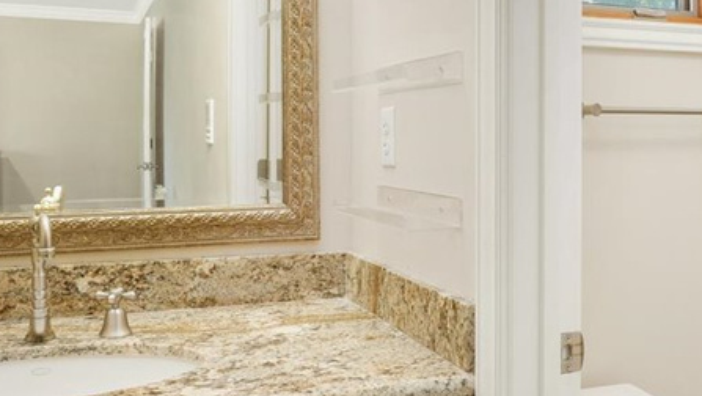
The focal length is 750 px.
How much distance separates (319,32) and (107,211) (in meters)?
0.59

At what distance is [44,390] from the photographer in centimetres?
134

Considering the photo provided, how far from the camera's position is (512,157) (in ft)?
3.50

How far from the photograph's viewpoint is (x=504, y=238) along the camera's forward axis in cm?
108

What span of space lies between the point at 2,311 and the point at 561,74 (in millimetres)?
1139

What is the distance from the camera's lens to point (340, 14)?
1.68 meters

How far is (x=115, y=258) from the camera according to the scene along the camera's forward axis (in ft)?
5.22

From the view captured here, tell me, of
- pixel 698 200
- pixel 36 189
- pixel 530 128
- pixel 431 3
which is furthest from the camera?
pixel 698 200

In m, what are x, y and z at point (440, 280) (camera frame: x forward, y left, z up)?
(1.27, -0.15, -0.14)

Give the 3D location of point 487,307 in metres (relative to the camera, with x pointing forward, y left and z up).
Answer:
(1.11, -0.20, -0.16)

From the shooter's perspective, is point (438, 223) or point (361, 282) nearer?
point (438, 223)

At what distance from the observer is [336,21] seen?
168 centimetres

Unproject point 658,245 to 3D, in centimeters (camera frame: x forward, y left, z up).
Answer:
(197, -81, -12)

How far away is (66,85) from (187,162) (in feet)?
0.93

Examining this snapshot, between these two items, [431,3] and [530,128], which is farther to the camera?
[431,3]

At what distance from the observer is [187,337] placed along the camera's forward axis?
142cm

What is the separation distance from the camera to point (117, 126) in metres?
1.56

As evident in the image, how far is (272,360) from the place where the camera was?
1.26m

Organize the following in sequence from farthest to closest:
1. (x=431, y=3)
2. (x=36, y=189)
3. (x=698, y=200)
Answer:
(x=698, y=200) > (x=36, y=189) > (x=431, y=3)

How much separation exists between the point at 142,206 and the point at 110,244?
0.10m

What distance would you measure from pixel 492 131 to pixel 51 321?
36.1 inches

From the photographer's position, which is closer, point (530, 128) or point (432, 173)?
point (530, 128)

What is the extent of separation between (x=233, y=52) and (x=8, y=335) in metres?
0.71
